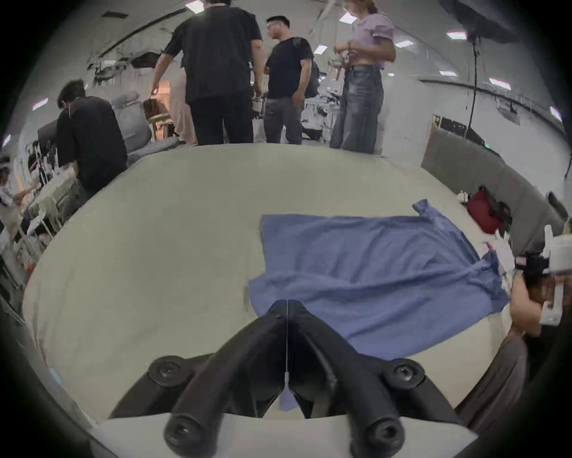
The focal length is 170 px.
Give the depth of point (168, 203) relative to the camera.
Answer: 38.2 cm
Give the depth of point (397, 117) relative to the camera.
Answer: 216.3 cm
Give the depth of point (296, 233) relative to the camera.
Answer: 32.7 cm
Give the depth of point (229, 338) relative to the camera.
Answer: 17.3 cm
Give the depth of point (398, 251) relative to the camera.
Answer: 30.4 cm
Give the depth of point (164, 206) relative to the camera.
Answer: 37.2 cm
